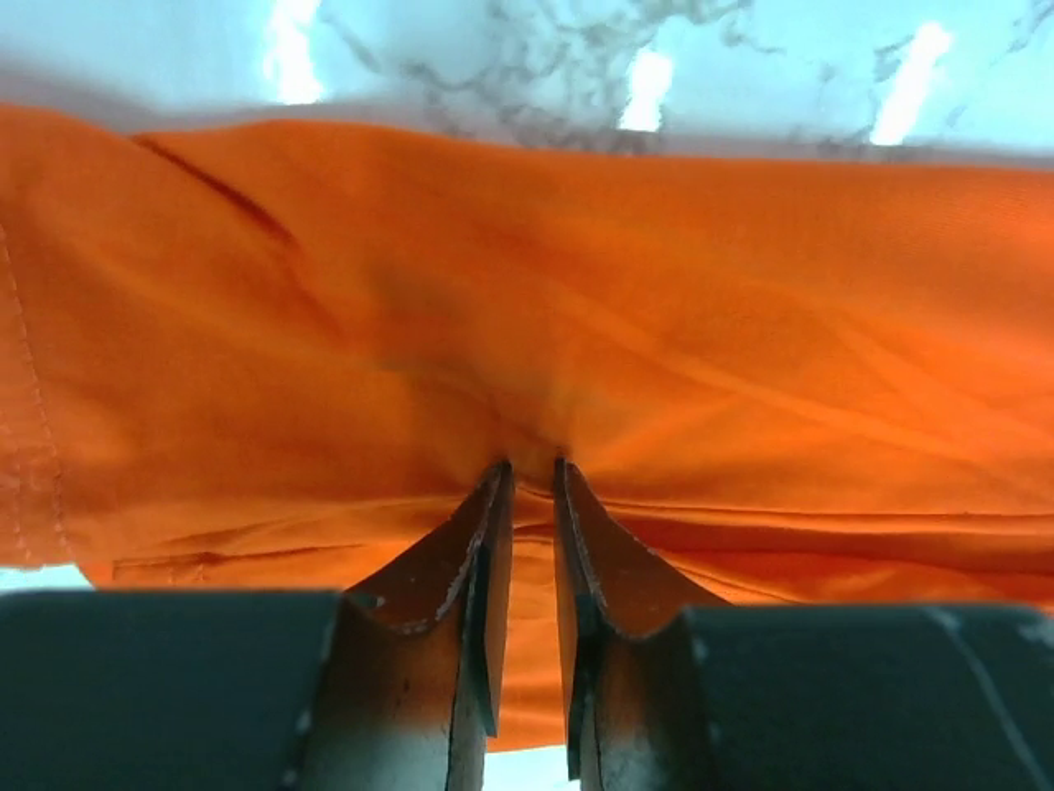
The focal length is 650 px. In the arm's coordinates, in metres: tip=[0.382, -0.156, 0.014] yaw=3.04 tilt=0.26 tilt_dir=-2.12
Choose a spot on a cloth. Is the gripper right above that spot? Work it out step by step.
Cloth: at (280, 333)
Spot straight below the gripper: (529, 478)
Offset right in the image ≈ -0.046 m
Offset up in the image ≈ 0.043 m
Image right, in the arm's axes = (cos(yaw), sin(yaw)) = (cos(3.04), sin(3.04)) = (-0.995, 0.101)
Image up, in the arm's axes = (-sin(yaw), cos(yaw)) = (-0.101, -0.995)
Move = offset right · image right + offset up · image up = -0.046 · (-0.995, 0.101) + 0.043 · (-0.101, -0.995) = (0.041, -0.047) m
New position = tip + move = (0.382, -0.156) + (0.041, -0.047) = (0.423, -0.203) m
Length of the move = √(0.041² + (-0.047)²) = 0.062 m
Lined up (within 0.02 m)? 0.062 ≥ 0.02, so no
